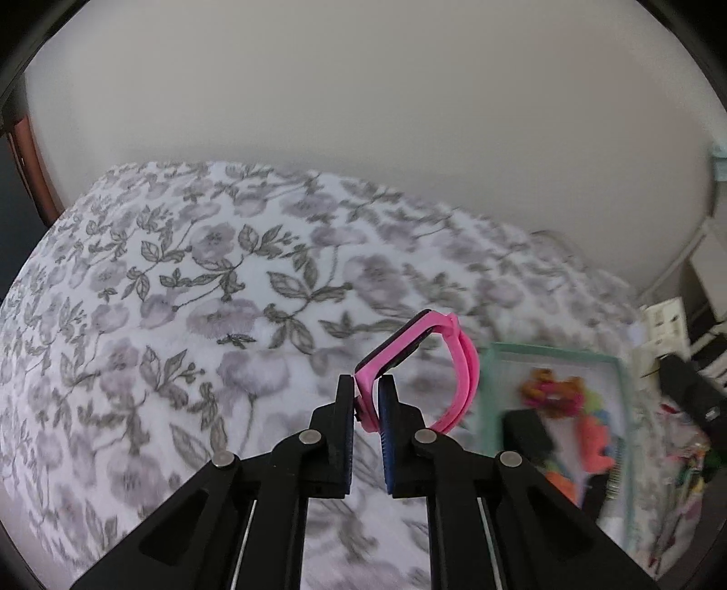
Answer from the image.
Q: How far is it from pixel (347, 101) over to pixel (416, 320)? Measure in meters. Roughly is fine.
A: 0.38 metres
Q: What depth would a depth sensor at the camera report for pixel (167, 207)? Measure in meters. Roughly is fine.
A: 0.33 metres
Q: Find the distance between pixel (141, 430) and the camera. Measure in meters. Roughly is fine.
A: 0.18 metres
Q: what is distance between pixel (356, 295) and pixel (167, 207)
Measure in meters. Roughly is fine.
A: 0.33 metres
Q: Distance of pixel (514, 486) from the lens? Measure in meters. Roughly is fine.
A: 0.05 metres
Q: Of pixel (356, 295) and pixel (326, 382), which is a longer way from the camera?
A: pixel (356, 295)
